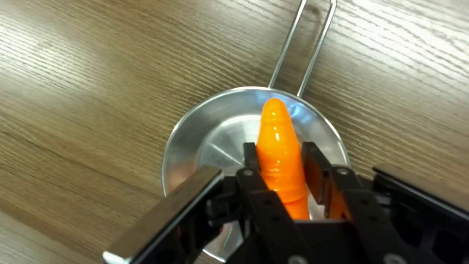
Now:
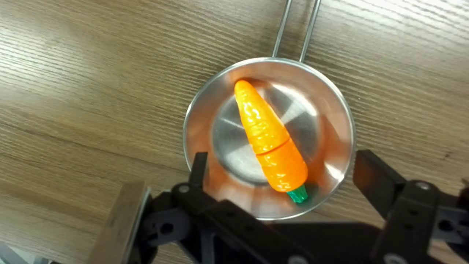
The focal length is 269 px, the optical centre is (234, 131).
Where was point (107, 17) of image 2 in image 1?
[103, 26]
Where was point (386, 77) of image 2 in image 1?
[391, 124]
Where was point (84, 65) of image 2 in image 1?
[73, 72]
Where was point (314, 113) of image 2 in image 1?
hidden
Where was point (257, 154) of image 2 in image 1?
moved
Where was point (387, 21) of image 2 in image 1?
[397, 64]
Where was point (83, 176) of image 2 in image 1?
[55, 188]
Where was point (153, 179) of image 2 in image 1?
[127, 202]
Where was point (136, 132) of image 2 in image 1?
[116, 148]
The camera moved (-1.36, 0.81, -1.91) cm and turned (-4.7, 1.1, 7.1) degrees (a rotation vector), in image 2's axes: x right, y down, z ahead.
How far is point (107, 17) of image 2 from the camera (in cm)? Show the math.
Same point in image 1: (103, 26)
Lens distortion: small
With the camera's turn undone = (103, 26) rotated by (4.7, -1.1, -7.1) degrees = (78, 17)
Disparity in x = 78 - 107 = -29 px
Pixels from centre = 78 - 234 = -156 px
Depth = (focal length * move right - pixels from centre * move ahead) / disparity = (269 * (-1.36) - (-156) * (-1.91)) / (-29) = (-365.84 - 297.96) / (-29) = -663.8 / (-29) = 22.9 cm
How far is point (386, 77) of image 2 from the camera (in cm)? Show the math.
Same point in image 1: (391, 124)
Lens distortion: small
With the camera's turn undone = (391, 124) rotated by (4.7, -1.1, -7.1) degrees = (382, 83)
Disparity in y = 83 - 77 = 6 px, too small to triangulate
Depth by eye ≈ 22.4 cm
